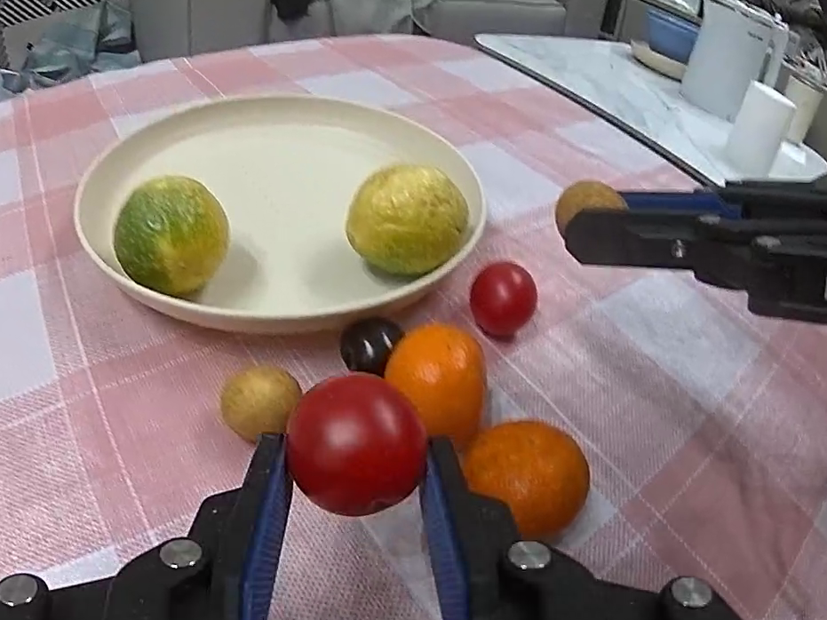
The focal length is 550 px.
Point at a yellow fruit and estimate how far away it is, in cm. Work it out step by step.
Location: (406, 222)
Edge pixels: (367, 260), (449, 178)
Apparent size = √((449 - 367)² + (260 - 178)²) = 116 px
Physical size ≈ 4.8 cm
Depth = focal length · physical size / apparent size = 550 · 4.8 / 116 = 22.8 cm
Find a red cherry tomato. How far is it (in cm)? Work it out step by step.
Location: (504, 290)
Edge pixels: (478, 274), (527, 323)
Apparent size = √((527 - 478)² + (323 - 274)²) = 69 px
Physical size ≈ 2.7 cm
Depth = focal length · physical size / apparent size = 550 · 2.7 / 69 = 21.5 cm
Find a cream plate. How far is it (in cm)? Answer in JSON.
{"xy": [282, 162], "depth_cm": 30.3}
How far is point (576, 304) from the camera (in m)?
0.243
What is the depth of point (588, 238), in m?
0.163
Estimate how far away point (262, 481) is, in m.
0.099
